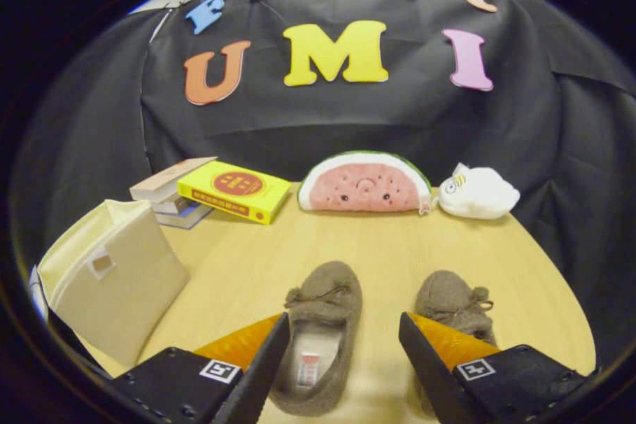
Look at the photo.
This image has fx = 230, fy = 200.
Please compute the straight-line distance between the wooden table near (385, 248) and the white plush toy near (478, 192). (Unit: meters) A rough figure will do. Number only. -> 0.25
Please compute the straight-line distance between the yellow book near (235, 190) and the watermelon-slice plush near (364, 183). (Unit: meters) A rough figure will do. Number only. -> 0.31
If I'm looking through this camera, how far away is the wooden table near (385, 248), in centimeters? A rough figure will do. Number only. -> 40
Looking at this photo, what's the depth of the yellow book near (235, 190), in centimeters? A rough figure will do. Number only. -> 49
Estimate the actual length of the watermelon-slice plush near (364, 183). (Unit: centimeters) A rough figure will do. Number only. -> 28
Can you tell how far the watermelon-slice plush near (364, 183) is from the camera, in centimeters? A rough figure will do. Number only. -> 47
